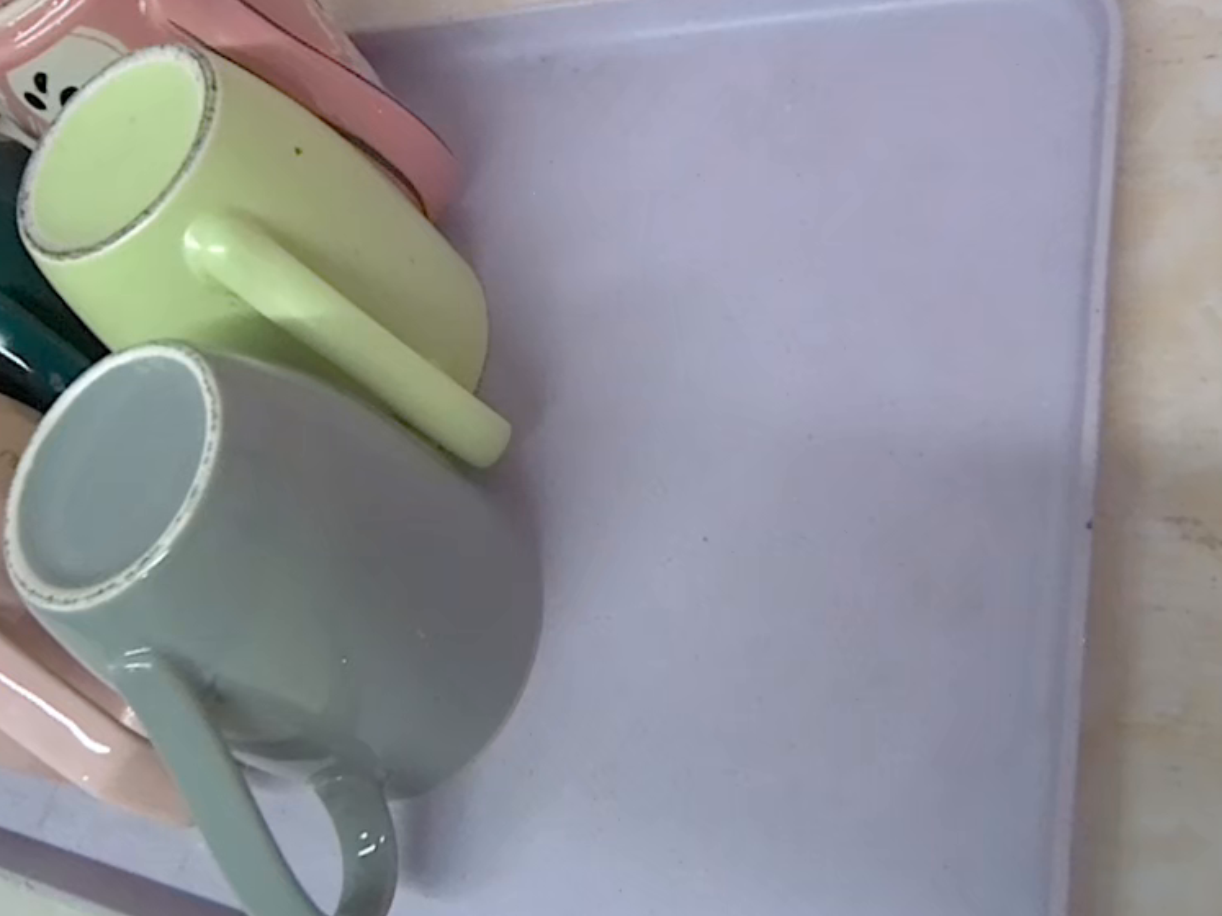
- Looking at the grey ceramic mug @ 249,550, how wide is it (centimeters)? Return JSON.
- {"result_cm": 8.6}
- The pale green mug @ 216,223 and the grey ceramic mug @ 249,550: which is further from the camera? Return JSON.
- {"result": "pale green mug"}
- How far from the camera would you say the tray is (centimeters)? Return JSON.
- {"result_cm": 23.4}
